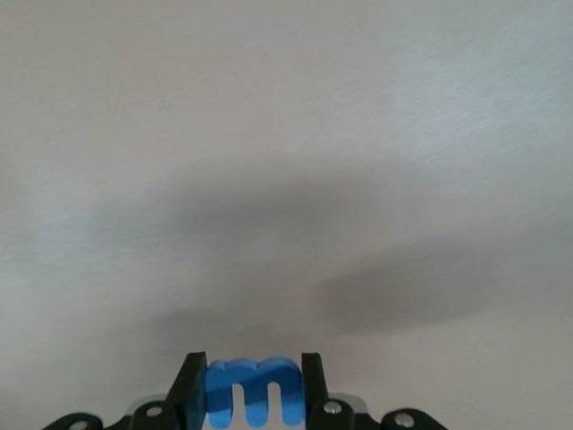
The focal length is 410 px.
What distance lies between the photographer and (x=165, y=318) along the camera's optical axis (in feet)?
0.742

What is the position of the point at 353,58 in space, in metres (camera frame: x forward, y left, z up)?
(0.197, -0.032, 0.075)

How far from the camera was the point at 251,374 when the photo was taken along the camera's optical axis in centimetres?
14.7

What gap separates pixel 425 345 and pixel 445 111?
4.58 inches

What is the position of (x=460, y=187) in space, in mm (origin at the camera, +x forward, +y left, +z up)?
(196, -83, 13)

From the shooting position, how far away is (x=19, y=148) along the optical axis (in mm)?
227

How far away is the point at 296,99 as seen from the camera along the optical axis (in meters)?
0.203

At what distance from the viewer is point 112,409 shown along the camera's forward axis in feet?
0.780

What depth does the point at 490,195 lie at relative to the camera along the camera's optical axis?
195 millimetres

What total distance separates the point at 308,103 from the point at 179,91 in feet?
0.220

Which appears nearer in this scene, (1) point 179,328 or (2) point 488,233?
(2) point 488,233

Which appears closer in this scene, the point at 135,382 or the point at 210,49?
the point at 210,49

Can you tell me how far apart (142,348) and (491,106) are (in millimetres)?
222

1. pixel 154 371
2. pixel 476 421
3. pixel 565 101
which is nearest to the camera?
pixel 565 101

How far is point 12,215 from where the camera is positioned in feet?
0.764

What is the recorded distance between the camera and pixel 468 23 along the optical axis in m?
0.188

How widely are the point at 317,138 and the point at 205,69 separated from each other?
0.220 ft

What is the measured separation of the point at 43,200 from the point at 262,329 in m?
0.144

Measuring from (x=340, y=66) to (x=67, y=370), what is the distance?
232mm

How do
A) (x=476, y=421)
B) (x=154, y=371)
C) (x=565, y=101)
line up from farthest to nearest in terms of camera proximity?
1. (x=154, y=371)
2. (x=476, y=421)
3. (x=565, y=101)

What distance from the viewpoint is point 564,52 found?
18.4cm

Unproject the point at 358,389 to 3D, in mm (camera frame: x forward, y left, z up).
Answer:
(214, -38, -93)

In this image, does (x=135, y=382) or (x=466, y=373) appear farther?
(x=135, y=382)
